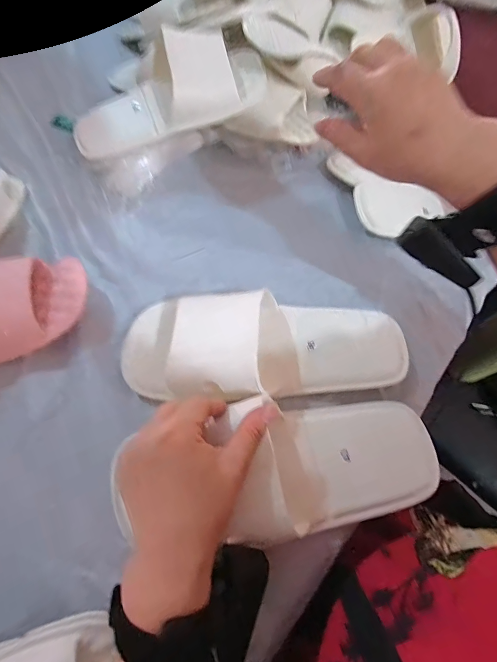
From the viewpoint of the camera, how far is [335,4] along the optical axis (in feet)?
1.747

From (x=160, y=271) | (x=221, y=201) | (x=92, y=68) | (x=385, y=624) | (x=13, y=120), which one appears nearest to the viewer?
(x=385, y=624)

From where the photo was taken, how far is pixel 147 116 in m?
0.426

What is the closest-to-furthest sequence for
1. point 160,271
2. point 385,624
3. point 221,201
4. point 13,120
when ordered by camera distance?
point 385,624
point 160,271
point 221,201
point 13,120

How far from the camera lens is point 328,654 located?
0.238 meters

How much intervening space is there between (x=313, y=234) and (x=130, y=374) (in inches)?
11.40

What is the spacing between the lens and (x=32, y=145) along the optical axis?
48.1 centimetres

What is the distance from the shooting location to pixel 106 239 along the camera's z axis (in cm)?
41.4

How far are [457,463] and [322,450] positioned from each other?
0.445 m

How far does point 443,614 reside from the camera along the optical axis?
0.654 feet

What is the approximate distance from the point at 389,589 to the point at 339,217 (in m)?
0.389

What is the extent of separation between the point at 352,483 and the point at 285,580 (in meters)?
0.094

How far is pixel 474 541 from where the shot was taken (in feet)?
0.913

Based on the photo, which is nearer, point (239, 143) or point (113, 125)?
point (113, 125)

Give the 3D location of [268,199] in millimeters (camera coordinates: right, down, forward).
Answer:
(26, -175, 460)

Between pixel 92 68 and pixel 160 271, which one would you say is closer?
pixel 160 271

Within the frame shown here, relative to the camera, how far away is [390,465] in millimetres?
306

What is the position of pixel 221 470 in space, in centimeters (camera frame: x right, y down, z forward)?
(-1.8, 9.4, 23.2)

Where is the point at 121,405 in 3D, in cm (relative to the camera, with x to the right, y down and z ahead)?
(-12.4, 7.3, 33.7)

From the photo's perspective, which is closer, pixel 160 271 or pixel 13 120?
pixel 160 271

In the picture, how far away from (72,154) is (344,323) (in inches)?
16.65

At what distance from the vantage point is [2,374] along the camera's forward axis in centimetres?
32.3

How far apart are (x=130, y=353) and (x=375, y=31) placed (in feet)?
1.979
